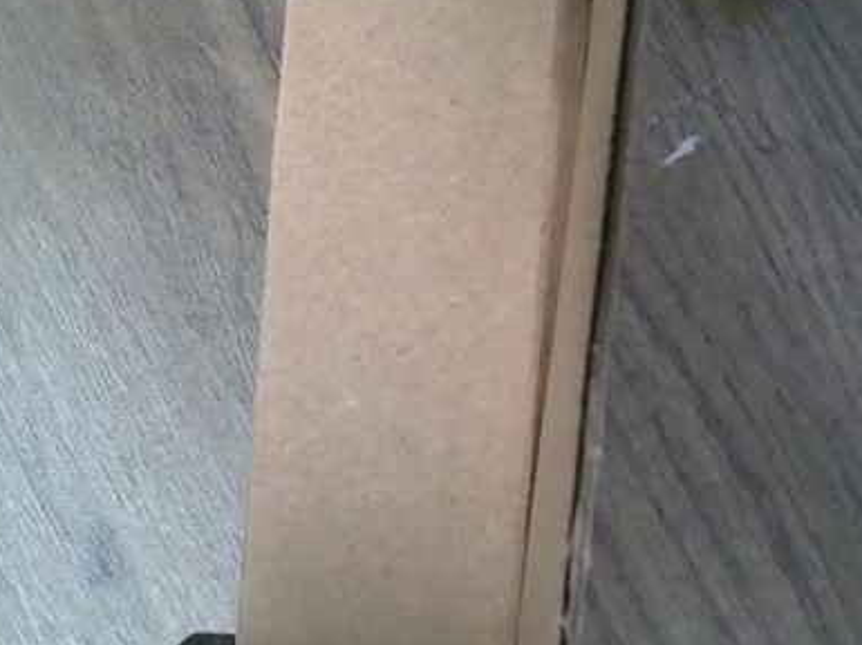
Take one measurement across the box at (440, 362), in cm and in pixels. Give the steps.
True size ≈ 3.1 cm
Edges: (262, 348), (587, 375)
Size in the image = √((587 − 262)² + (375 − 348)²) = 326 px
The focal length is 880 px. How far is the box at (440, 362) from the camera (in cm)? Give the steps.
Distance from the camera = focal length × true size ÷ size in the image = 880 × 3.1 ÷ 326 = 8.4 cm
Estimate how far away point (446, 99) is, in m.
0.08
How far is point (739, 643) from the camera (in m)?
0.22
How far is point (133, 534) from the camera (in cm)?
21.4
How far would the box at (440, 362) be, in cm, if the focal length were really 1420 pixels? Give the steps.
Distance from the camera = focal length × true size ÷ size in the image = 1420 × 3.1 ÷ 326 = 13.5 cm
